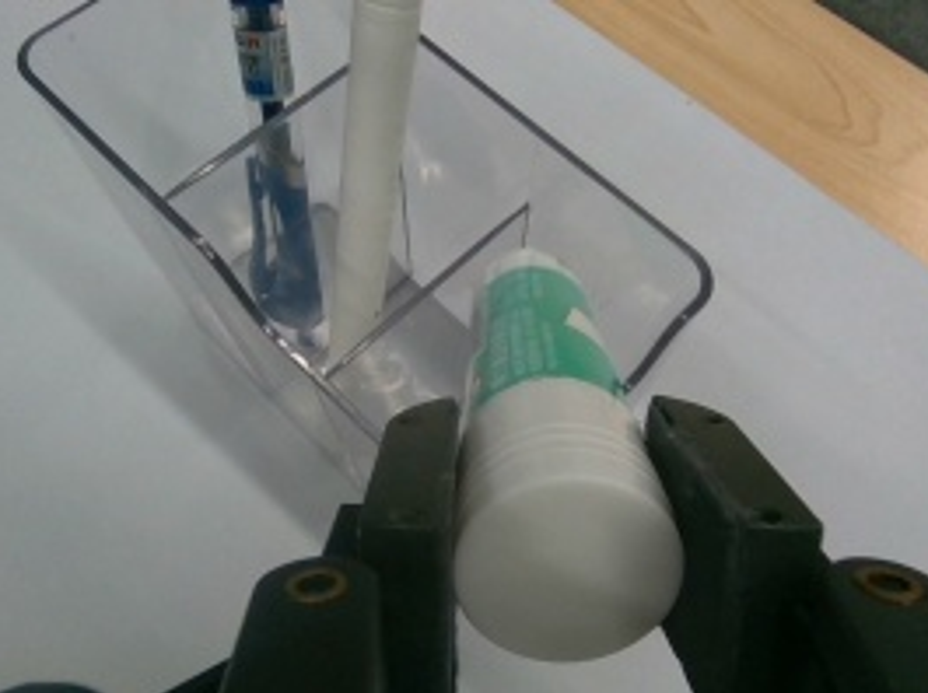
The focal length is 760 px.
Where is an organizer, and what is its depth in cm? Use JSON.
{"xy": [656, 292], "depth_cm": 14.8}
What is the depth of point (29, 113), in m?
0.262
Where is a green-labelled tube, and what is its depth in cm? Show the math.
Location: (551, 456)
Endpoints: (464, 455), (646, 455)
Span in the image = 646 - 464 = 182 px
Actual span: about 2.2 cm
Distance from the camera = focal length * actual span / span in the image = 760 * 2.2 / 182 = 9.2 cm
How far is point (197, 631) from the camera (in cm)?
20.6
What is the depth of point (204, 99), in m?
0.179
